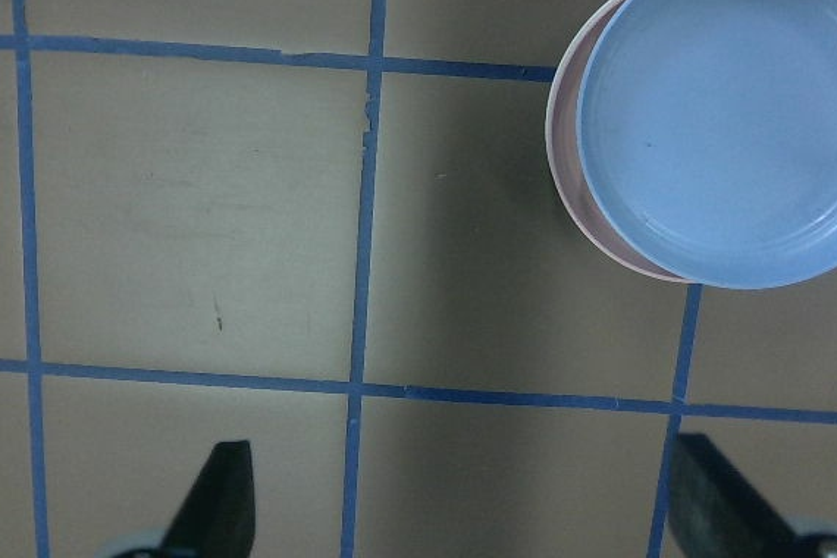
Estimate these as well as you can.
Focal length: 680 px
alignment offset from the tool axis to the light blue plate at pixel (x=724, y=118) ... right: 18.4 centimetres and up: 8.5 centimetres
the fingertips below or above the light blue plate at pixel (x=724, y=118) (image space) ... below
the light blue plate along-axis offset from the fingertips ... 26.4 centimetres
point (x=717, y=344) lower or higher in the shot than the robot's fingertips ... higher
